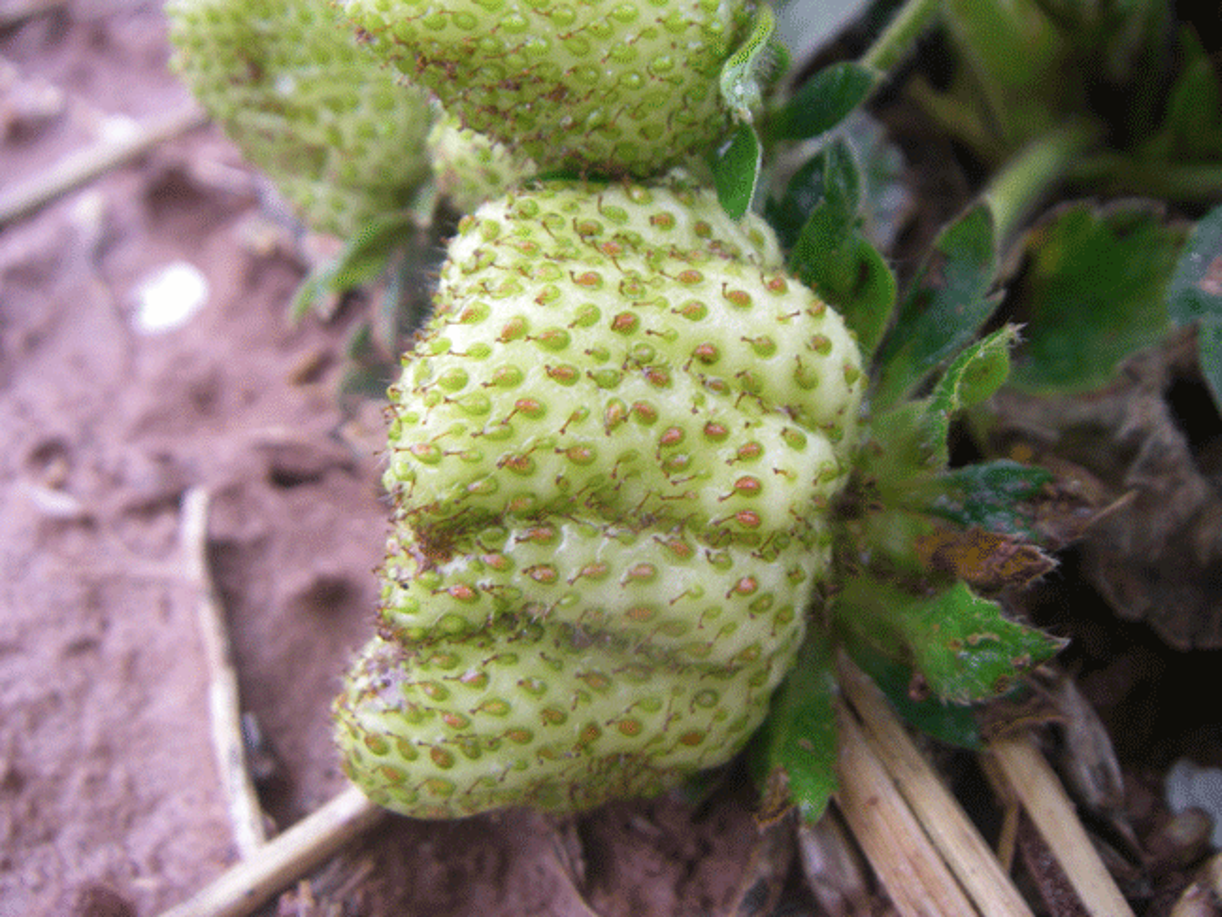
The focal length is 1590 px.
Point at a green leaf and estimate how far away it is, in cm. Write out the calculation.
Pixel: (943, 636)
Opposite edges: (836, 600), (1051, 657)
Size in pixels = √((1051 - 836)² + (657 - 600)²) = 222 px
Actual size ≈ 1.2 cm
Depth = focal length · actual size / size in pixels = 1590 · 1.2 / 222 = 8.6 cm
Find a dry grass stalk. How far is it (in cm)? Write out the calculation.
Pixel: (223, 683)
Opposite edges: (189, 491), (249, 853)
Size in pixels = √((249 - 189)² + (853 - 491)²) = 367 px
Actual size ≈ 2.5 cm
Depth = focal length · actual size / size in pixels = 1590 · 2.5 / 367 = 10.8 cm
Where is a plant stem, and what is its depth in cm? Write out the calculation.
Pixel: (1034, 174)
Opposite edges: (994, 229), (1085, 123)
Size in pixels = √((1085 - 994)² + (229 - 123)²) = 140 px
Actual size ≈ 1.0 cm
Depth = focal length · actual size / size in pixels = 1590 · 1.0 / 140 = 11.4 cm
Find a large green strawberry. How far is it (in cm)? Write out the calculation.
Pixel: (596, 504)
Opposite edges: (495, 804), (704, 193)
Size in pixels = √((704 - 495)² + (804 - 193)²) = 646 px
Actual size ≈ 3.4 cm
Depth = focal length · actual size / size in pixels = 1590 · 3.4 / 646 = 8.4 cm
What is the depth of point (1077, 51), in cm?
12.2
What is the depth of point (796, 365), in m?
0.086
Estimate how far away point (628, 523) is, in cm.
8.5
